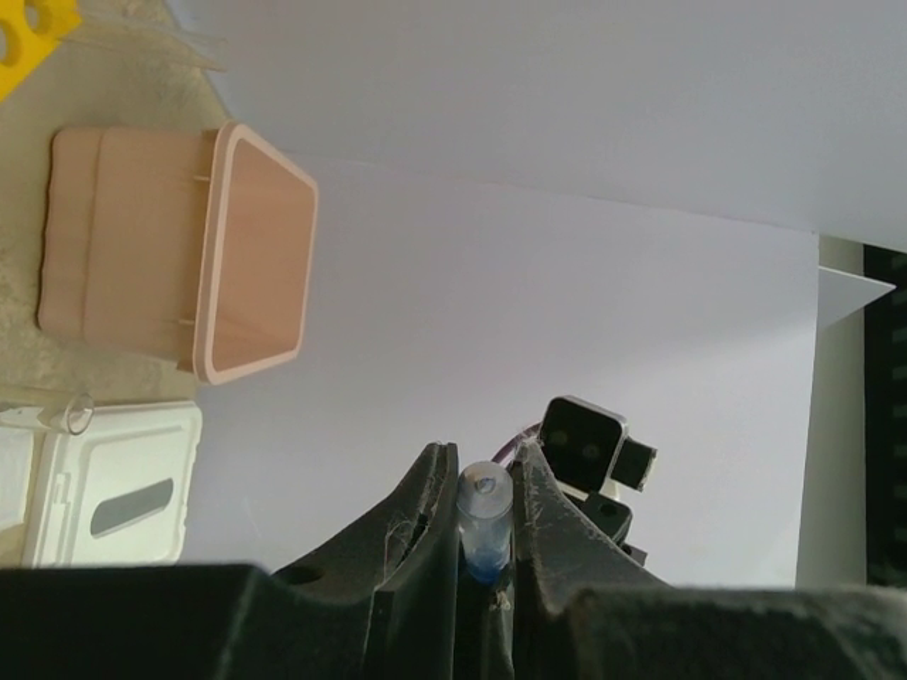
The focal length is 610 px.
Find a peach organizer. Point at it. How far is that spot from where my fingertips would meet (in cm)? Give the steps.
Where the fingertips would meet: pixel (487, 448), depth ≈ 14.8 cm
Peach organizer: pixel (182, 211), depth ≈ 46.2 cm
Forward = object depth − fingertip depth = 46.2 − 14.8 = 31.4 cm
Right of the fingertips ≈ -25.0 cm
Down from the fingertips ≈ -12.7 cm
Straight-line distance = √(forward² + right² + down²) = √(31.4² + (-25.0)² + (-12.7)²) = 42.1 cm
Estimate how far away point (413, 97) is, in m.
0.767
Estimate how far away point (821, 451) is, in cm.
259.1
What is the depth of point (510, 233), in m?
0.962
